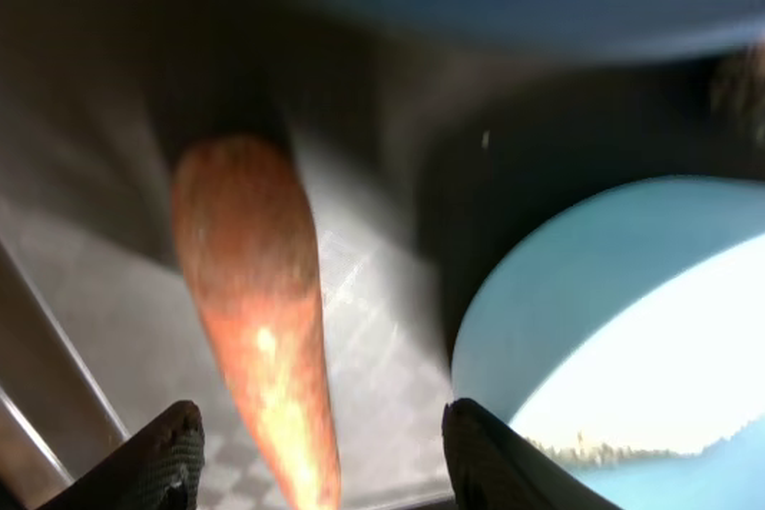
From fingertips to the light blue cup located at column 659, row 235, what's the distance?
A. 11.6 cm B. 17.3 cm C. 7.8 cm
C
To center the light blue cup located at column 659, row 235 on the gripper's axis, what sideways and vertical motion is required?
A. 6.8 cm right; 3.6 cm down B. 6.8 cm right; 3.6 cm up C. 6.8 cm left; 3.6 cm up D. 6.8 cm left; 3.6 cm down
B
